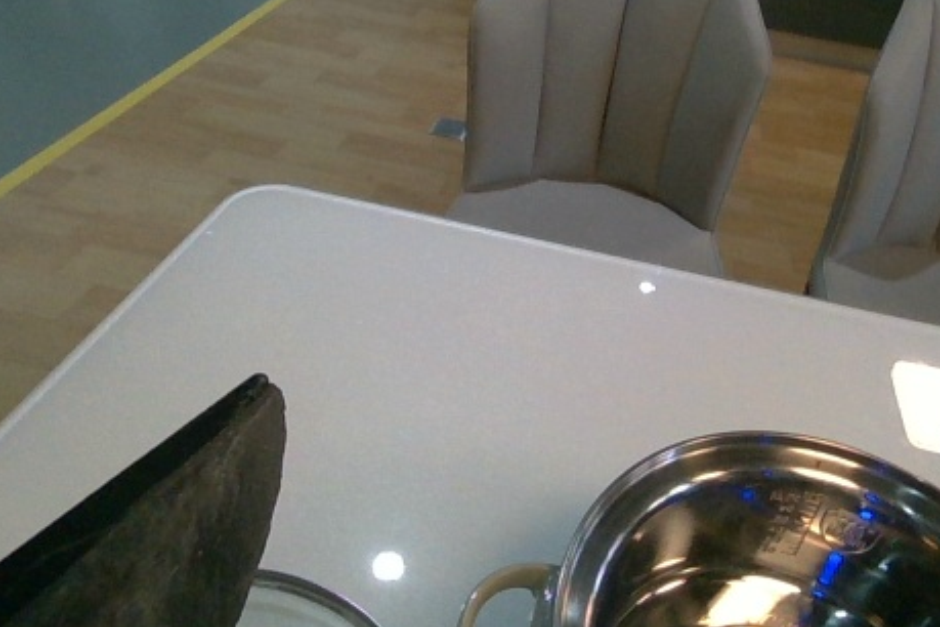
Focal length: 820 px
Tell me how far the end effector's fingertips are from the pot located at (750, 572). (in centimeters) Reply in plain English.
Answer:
I estimate 35.5 centimetres.
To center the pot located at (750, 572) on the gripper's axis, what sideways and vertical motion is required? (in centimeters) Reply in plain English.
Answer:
It's 9.7 centimetres to the right and 28.2 centimetres down.
